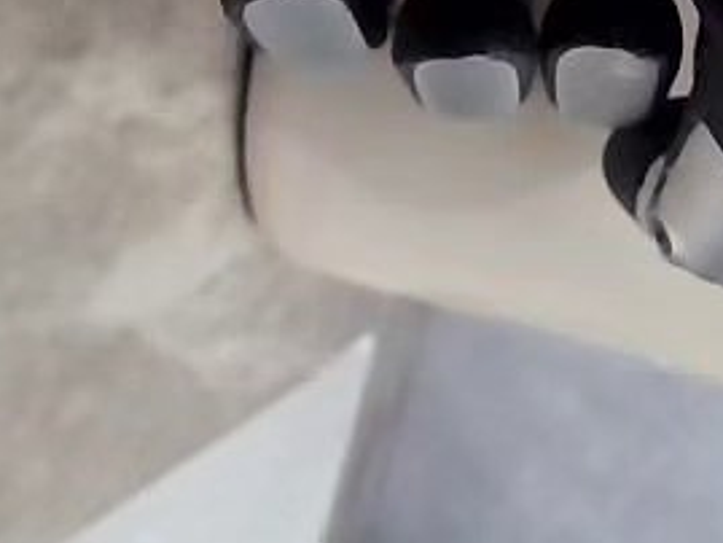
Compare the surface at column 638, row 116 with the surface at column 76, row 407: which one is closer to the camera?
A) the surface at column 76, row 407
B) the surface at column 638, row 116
B
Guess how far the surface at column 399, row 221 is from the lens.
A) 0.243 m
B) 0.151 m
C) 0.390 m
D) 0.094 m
B
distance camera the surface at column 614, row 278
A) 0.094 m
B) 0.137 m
B
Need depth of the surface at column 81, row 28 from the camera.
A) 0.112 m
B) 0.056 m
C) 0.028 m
A
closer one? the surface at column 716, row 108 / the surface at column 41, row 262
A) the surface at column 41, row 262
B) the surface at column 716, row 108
B
